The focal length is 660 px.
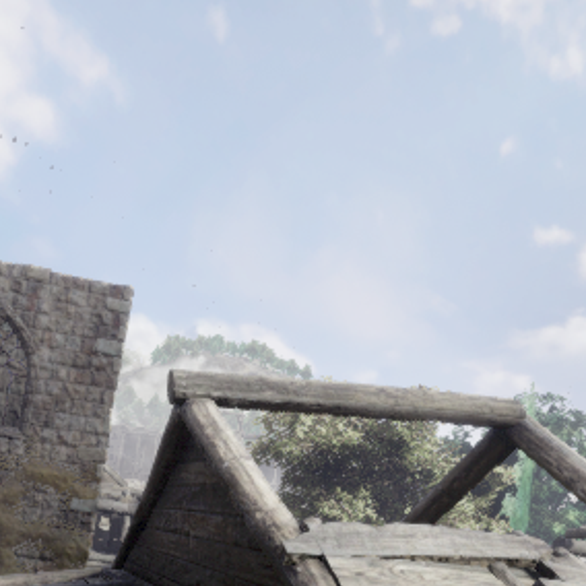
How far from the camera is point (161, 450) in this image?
8292mm

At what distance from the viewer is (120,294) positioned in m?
17.9

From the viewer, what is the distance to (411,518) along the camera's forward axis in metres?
10.9

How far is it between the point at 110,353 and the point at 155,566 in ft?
30.8

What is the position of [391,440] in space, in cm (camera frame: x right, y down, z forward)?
(380, 591, 2565)

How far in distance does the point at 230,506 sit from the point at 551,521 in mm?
30084

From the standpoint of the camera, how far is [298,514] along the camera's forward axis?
28.8 m

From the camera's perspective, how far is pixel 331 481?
1075 inches

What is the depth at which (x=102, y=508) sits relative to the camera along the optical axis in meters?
27.0

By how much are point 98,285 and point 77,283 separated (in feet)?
1.76

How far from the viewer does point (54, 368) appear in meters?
16.7

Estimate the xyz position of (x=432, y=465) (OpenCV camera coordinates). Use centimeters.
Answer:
(560, 710, 2639)

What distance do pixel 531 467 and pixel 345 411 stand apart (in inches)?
1081

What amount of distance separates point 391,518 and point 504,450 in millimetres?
20676

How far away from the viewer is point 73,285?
1758 cm

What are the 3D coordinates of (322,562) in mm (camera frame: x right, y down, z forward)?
(242, 2164, 5001)

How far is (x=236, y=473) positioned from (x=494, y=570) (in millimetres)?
2537

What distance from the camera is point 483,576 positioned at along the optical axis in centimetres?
551
